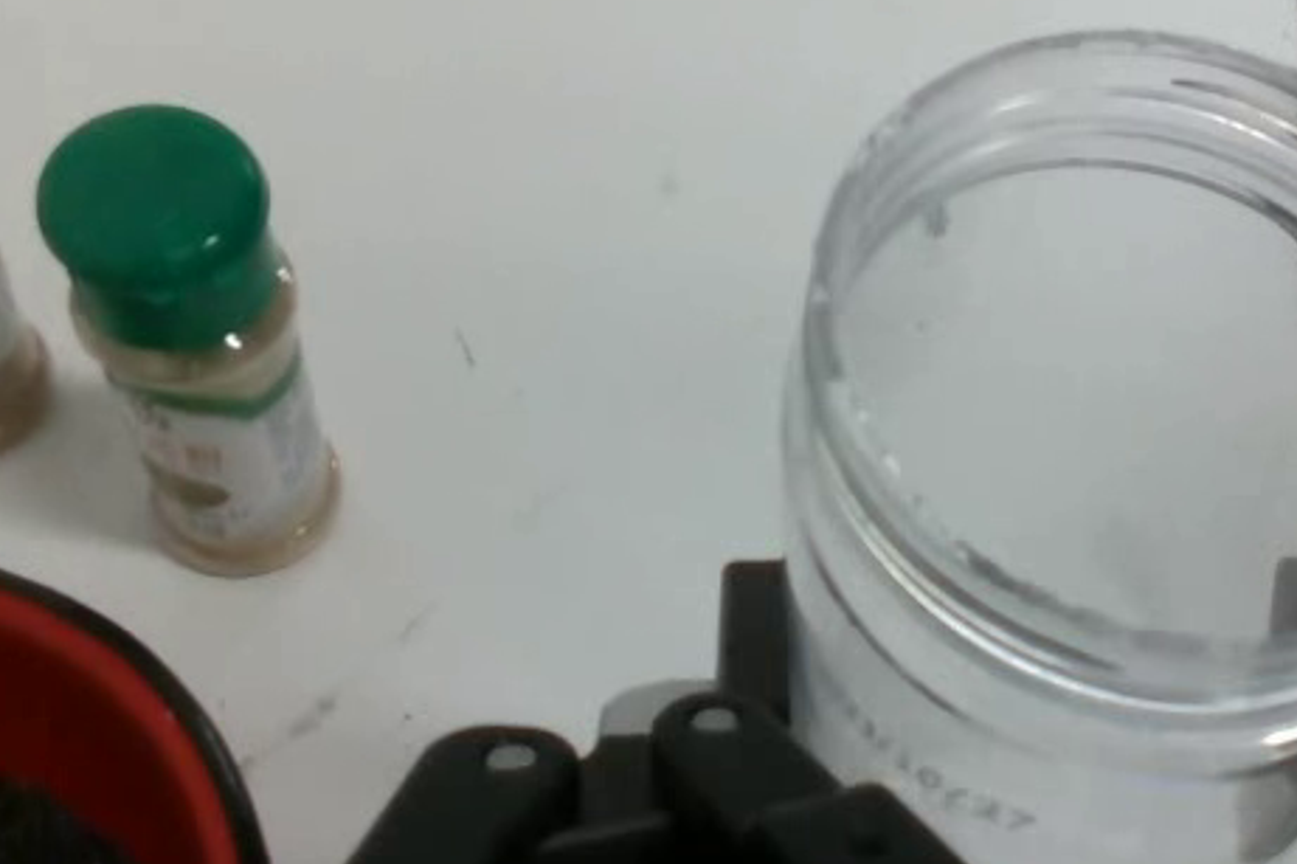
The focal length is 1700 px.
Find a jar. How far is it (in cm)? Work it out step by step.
Pixel: (156, 198)
Edges: (104, 370), (294, 307)
Span in the image = √((294 − 104)² + (370 − 307)²) = 200 px
Actual span ≈ 3.4 cm
Distance = focal length × actual span ÷ span in the image = 1700 × 3.4 ÷ 200 = 28.9 cm
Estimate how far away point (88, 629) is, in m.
0.284
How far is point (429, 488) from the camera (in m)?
0.373
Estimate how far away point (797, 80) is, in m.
0.450
